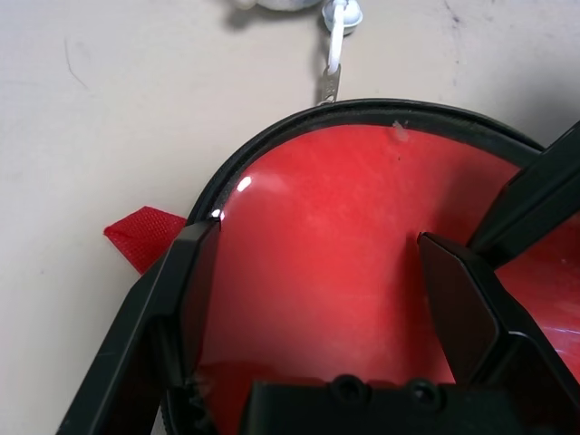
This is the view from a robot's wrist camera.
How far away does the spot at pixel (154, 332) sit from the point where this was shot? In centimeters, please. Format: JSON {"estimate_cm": 7.8}
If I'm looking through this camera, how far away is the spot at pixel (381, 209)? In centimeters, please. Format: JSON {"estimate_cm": 13.7}
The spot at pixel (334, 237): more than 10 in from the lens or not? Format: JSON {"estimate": false}
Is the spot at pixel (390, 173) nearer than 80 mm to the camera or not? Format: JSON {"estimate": false}
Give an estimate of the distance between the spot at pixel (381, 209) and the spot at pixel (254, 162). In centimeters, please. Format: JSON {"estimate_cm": 5.2}
